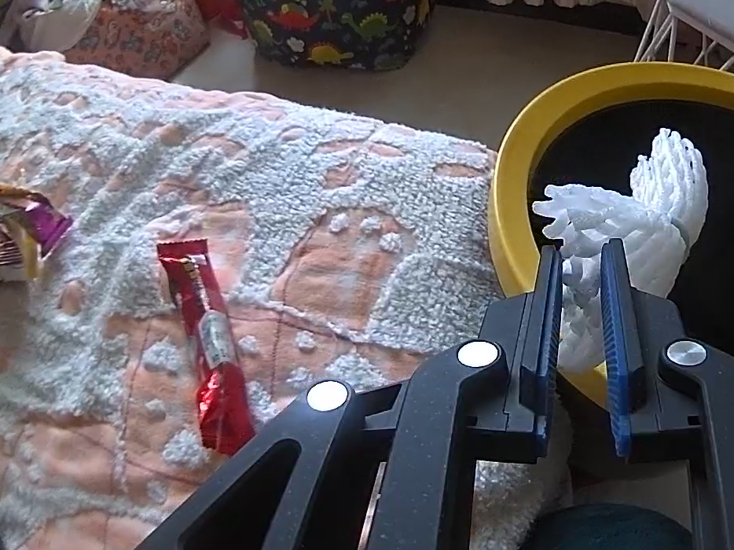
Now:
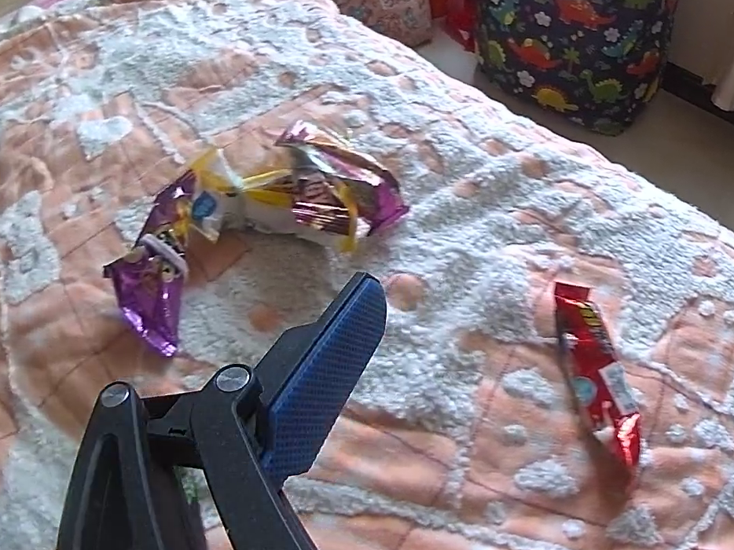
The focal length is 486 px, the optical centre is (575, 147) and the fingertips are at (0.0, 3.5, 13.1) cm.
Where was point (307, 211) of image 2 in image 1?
out of view
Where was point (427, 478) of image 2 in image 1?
[102, 467]
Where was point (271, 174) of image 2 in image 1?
out of view
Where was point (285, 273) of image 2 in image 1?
[6, 316]
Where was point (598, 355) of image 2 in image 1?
[196, 309]
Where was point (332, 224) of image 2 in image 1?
[4, 258]
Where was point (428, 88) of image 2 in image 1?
[99, 98]
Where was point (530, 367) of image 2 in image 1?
[163, 337]
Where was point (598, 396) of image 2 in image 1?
[198, 353]
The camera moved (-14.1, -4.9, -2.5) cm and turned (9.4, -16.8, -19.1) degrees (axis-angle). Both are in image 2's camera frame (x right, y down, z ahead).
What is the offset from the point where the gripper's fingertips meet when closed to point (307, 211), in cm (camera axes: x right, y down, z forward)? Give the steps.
Match in image 1: out of view, so can't triangulate
Estimated depth ≈ 19.8 cm
Right of the camera ≈ -12.3 cm
Down from the camera ≈ 3.0 cm
Offset = (right, down, depth) - fingertips = (-12.3, 3.0, 19.8) - (0.0, 3.5, 13.1) = (-12.3, -0.5, 6.7) cm
If I closed now, would that point be between the fingertips? no
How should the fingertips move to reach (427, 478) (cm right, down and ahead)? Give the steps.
Match in image 1: (102, 467)
Lens distortion: too large to triangulate
Estimated depth ≈ 15.5 cm
Right of the camera ≈ -6.0 cm
Down from the camera ≈ 13.3 cm
Offset = (right, down, depth) - fingertips = (-6.0, 13.3, 15.5) - (0.0, 3.5, 13.1) = (-6.0, 9.8, 2.4) cm
If I closed now, would that point be between the fingertips? no
